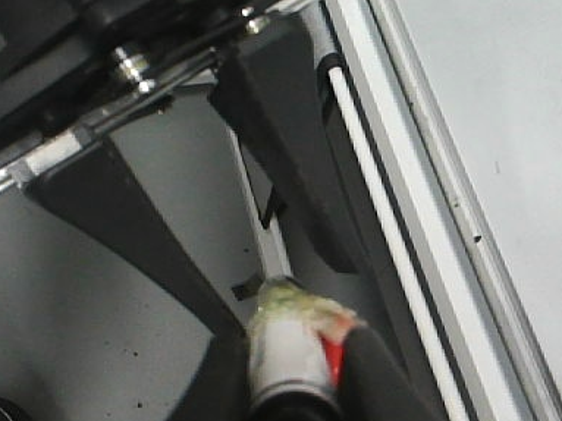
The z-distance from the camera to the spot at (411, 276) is 434 millimeters.
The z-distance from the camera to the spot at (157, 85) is 176 millimeters.
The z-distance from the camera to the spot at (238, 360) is 100 millimeters.
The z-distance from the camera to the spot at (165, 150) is 1289 millimeters.
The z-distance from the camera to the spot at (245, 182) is 782 millimeters.
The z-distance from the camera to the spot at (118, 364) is 1108 millimeters.
